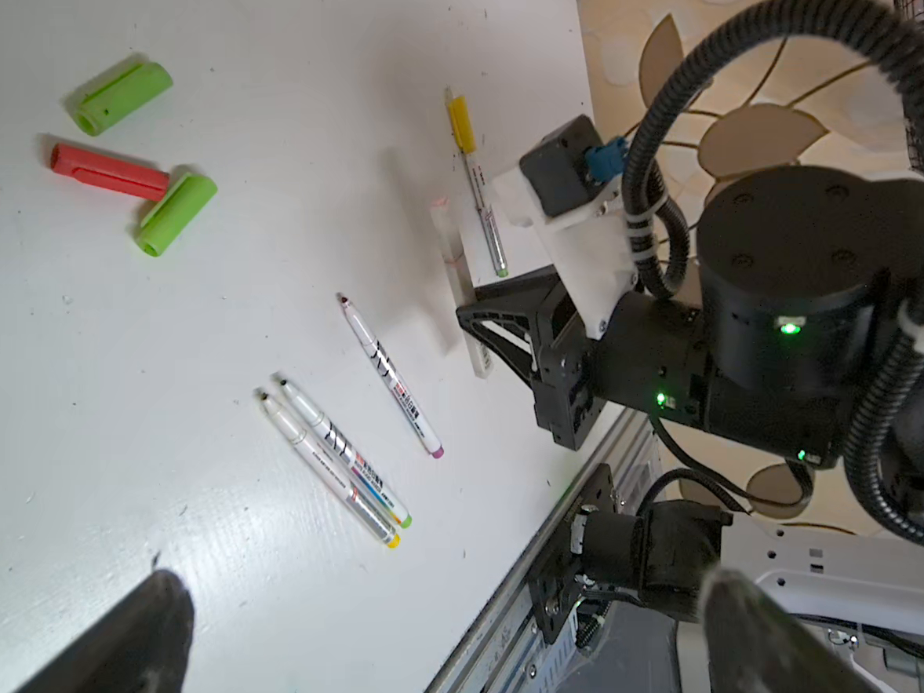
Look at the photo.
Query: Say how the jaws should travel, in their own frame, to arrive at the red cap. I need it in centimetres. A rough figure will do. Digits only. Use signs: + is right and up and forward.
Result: -14, +4, +14
